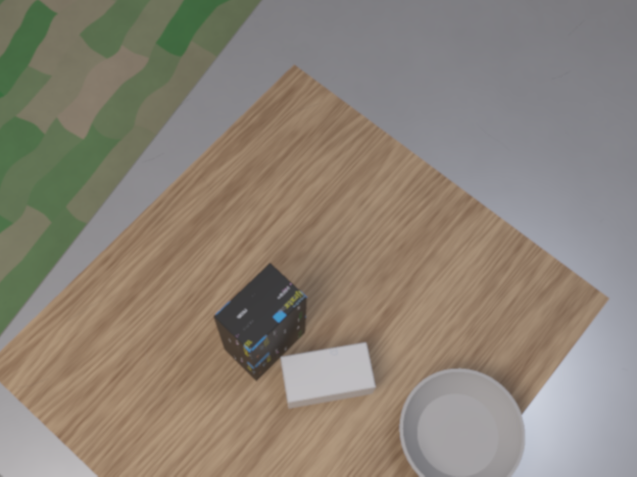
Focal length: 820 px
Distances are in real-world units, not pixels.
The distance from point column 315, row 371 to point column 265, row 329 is 7.8 centimetres.
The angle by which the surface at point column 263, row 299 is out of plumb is 90 degrees.
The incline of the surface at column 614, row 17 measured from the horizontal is 0 degrees.
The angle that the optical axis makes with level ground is 69 degrees.
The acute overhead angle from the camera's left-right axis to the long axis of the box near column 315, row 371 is 10 degrees.
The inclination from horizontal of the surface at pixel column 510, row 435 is 54 degrees.
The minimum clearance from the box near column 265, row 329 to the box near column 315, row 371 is 0.4 centimetres.
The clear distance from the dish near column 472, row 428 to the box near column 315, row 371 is 2.4 centimetres.
